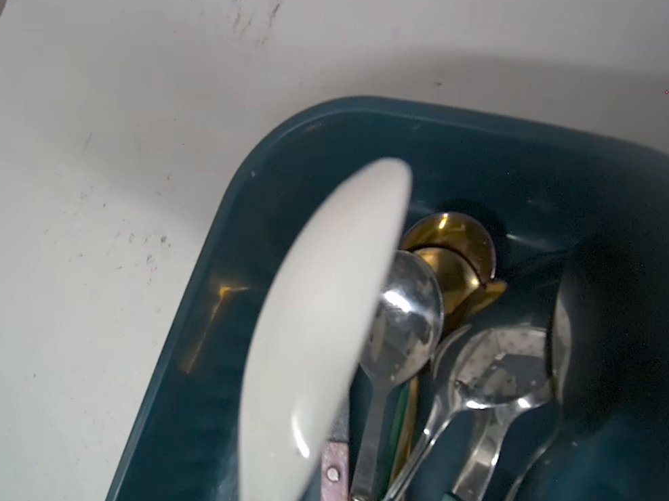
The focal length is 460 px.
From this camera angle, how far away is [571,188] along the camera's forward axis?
0.166 metres

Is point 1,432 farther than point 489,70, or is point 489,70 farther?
point 1,432

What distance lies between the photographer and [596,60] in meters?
0.212

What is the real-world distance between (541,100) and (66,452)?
1.005 ft

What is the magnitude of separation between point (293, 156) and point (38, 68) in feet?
0.908

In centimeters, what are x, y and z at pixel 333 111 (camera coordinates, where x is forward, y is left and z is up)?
(17.6, 0.2, 4.7)

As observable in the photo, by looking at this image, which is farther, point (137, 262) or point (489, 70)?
point (137, 262)

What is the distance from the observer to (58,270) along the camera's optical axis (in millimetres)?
282

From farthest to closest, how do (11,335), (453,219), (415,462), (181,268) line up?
(11,335) → (181,268) → (453,219) → (415,462)

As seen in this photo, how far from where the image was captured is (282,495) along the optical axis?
0.079 m

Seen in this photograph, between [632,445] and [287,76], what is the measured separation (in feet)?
0.687

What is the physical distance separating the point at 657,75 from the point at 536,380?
0.382 feet

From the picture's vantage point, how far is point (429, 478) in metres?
0.185

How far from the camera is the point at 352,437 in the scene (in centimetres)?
19.3

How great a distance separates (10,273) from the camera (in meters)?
0.298

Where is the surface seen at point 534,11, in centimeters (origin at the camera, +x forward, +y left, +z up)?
(22.4, -8.0, 9.2)

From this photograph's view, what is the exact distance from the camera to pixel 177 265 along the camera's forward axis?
252 millimetres

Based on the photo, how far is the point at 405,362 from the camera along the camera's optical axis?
175mm

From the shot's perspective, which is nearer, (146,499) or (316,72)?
(146,499)

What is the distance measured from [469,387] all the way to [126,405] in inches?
7.30

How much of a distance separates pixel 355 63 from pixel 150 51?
14.4 centimetres

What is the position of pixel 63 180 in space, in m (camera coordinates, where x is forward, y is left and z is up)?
(0.298, 0.192, 0.048)

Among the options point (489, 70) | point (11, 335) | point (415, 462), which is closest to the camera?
point (415, 462)
